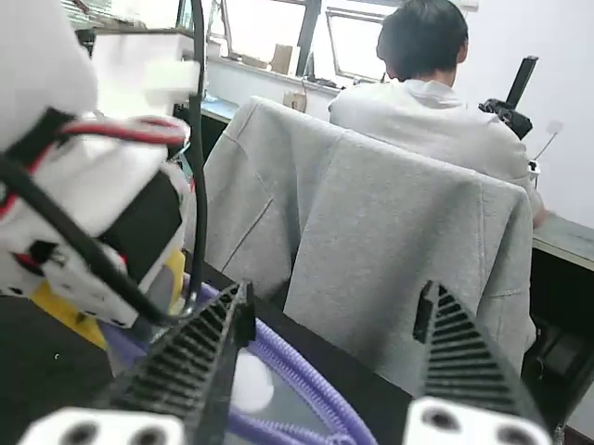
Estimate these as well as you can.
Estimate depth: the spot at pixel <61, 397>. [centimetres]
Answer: 32.2 centimetres
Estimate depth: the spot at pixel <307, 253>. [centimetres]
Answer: 59.4 centimetres
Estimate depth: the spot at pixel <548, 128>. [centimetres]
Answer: 162.8 centimetres
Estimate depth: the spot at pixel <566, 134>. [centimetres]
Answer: 158.7 centimetres
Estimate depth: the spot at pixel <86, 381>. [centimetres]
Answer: 34.1 centimetres
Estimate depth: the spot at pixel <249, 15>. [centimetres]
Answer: 274.0 centimetres
